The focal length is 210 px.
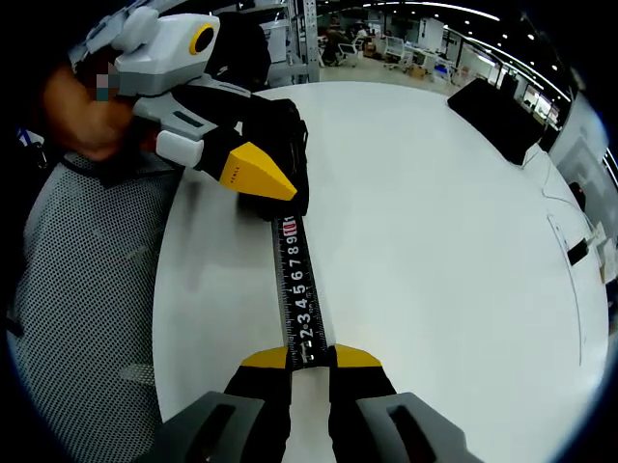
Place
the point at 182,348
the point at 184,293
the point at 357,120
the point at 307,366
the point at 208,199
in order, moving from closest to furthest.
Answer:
1. the point at 307,366
2. the point at 182,348
3. the point at 184,293
4. the point at 208,199
5. the point at 357,120

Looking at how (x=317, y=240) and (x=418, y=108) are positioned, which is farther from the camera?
(x=418, y=108)

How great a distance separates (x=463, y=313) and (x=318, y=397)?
13.0 centimetres

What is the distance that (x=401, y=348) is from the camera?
0.400 ft

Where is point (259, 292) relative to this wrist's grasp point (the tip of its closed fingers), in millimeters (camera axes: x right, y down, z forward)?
(-43, -26, 21)

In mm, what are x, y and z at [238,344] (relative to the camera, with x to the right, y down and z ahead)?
(-52, 72, 129)

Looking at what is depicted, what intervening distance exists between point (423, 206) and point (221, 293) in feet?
0.648

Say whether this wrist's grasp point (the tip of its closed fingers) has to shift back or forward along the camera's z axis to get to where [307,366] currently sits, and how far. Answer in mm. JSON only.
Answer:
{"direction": "back", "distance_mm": 24}

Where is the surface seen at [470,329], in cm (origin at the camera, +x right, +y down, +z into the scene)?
(13.2, 7.0, 12.0)

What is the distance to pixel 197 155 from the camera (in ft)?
0.361

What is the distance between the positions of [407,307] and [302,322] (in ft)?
0.262

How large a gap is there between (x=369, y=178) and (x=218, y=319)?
188mm

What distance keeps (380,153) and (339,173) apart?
0.064m

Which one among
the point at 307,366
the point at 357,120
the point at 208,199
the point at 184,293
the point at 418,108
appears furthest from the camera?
the point at 418,108

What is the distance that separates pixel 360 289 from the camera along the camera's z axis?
14.4 centimetres

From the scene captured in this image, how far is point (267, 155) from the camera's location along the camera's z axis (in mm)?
131

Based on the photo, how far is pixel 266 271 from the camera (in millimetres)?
155

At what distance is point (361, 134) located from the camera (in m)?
0.233

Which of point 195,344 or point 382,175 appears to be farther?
point 382,175

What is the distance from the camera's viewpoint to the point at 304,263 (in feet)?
0.428

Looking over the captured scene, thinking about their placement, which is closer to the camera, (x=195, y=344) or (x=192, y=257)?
(x=195, y=344)

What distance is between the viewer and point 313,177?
19.8cm

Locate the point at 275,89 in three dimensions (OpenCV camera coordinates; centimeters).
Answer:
(-8.1, -35.6, 36.3)

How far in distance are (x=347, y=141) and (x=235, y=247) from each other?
0.590 ft

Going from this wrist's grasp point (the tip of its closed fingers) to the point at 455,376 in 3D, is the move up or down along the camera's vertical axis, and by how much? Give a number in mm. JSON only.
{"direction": "down", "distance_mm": 41}

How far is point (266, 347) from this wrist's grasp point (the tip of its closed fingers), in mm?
36

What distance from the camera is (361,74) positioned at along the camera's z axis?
2026mm
